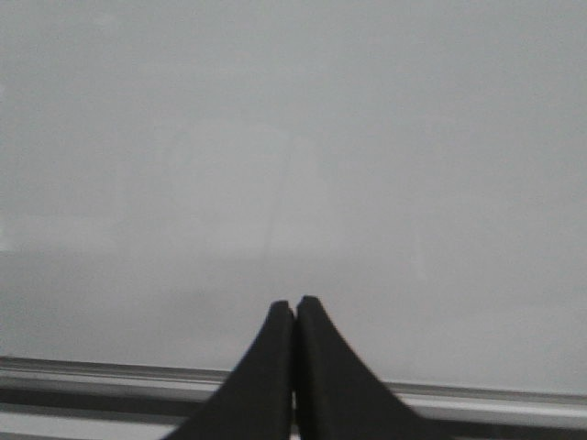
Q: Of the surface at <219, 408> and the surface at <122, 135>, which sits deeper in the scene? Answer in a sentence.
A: Seen from the camera, of the surface at <219, 408> and the surface at <122, 135> the further one is the surface at <122, 135>.
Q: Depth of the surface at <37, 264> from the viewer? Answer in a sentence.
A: In camera coordinates, the surface at <37, 264> has a depth of 8.6 inches.
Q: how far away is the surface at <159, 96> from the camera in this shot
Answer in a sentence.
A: The surface at <159, 96> is at a depth of 7.4 inches.
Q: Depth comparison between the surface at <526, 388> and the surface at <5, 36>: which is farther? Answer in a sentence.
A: Comparing how far the surface at <526, 388> and the surface at <5, 36> are from the camera, the farther is the surface at <526, 388>.
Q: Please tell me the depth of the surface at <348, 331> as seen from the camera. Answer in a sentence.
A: The surface at <348, 331> has a depth from the camera of 9.0 inches.
